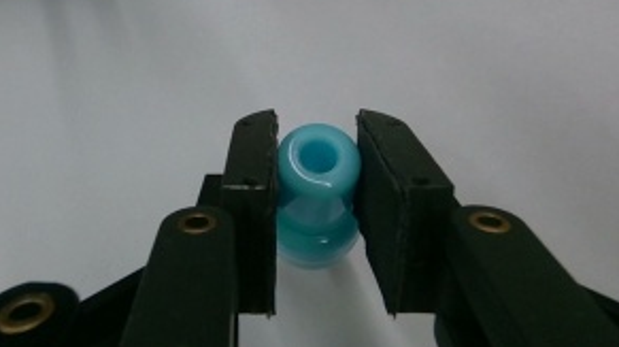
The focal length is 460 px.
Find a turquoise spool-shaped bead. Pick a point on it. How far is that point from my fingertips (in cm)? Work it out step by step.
Where the fingertips would meet: pixel (313, 148), depth: about 11.2 cm
Turquoise spool-shaped bead: pixel (318, 150), depth: about 9.1 cm
Ahead = object depth - fingertip depth = 9.1 - 11.2 = -2.1 cm
Right of the fingertips: about -0.1 cm
Down from the fingertips: about -0.1 cm
Straight-line distance = sqrt(ahead^2 + right^2 + down^2) = sqrt((-2.1)^2 + (-0.1)^2 + (-0.1)^2) = 2.1 cm
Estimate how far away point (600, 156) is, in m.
0.149
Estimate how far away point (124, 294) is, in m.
0.066
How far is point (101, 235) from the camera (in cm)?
14.9
